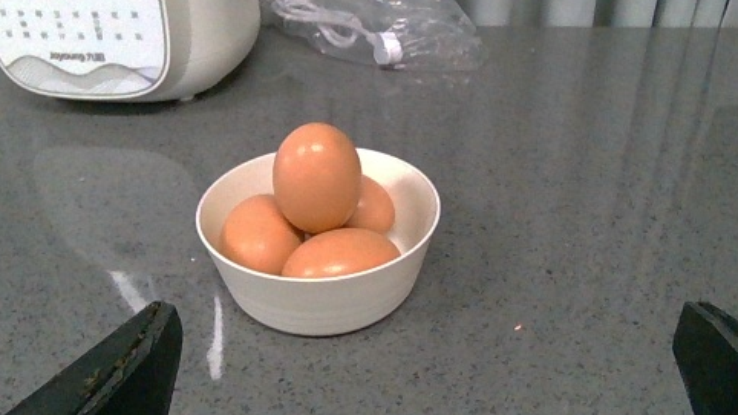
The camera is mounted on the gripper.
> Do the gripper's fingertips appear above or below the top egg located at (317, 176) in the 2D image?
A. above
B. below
B
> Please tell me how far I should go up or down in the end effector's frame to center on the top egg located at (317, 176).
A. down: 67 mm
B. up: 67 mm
A
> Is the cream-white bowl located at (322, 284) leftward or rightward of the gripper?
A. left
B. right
A
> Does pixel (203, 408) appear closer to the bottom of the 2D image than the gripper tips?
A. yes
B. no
A
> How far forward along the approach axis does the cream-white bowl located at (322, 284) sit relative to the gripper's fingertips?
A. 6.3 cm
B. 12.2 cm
B
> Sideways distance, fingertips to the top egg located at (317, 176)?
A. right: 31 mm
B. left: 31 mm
B
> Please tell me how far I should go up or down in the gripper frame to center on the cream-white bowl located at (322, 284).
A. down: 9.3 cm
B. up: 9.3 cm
A
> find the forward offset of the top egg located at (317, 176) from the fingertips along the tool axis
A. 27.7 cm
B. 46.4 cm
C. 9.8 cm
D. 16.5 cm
D
